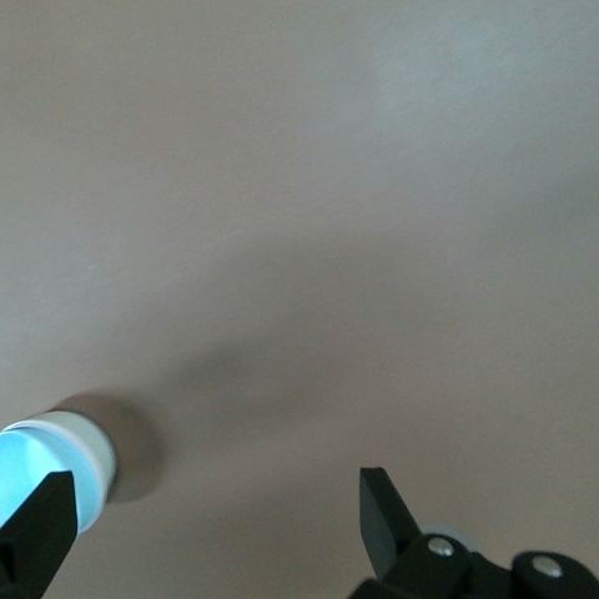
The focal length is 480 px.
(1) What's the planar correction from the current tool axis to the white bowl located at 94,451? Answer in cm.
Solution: 12.9cm to the left; 10.8cm down
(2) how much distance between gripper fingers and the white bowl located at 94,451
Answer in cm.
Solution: approx. 31.3cm
